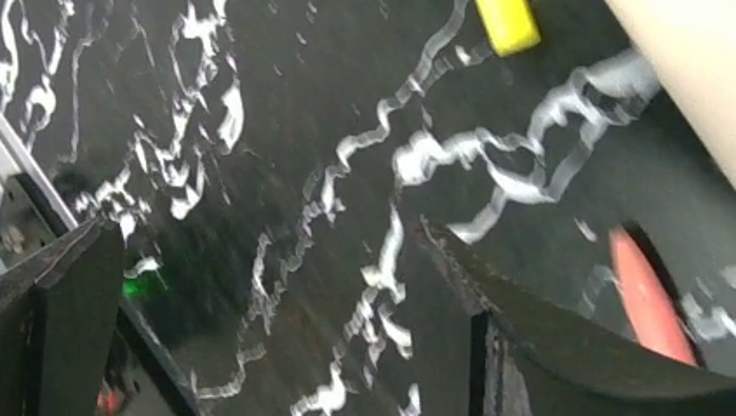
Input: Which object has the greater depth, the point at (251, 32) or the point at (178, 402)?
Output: My answer is the point at (178, 402).
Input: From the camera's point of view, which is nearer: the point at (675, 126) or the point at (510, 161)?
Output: That would be the point at (675, 126).
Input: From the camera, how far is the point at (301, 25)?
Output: Close to 10.2 inches.
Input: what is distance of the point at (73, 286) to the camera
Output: Maybe 4.4 inches.
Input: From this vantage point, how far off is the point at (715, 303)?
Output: About 7.9 inches from the camera.
